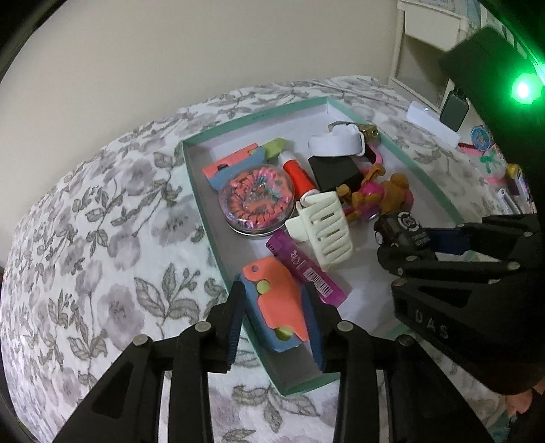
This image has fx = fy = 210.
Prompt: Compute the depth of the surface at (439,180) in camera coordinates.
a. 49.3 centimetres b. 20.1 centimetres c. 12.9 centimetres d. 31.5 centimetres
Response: b

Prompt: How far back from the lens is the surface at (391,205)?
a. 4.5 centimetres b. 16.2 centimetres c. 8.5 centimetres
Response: b

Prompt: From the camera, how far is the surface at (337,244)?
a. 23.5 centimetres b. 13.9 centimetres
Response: b

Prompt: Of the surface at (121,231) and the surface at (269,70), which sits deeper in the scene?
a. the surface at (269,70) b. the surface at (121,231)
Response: a

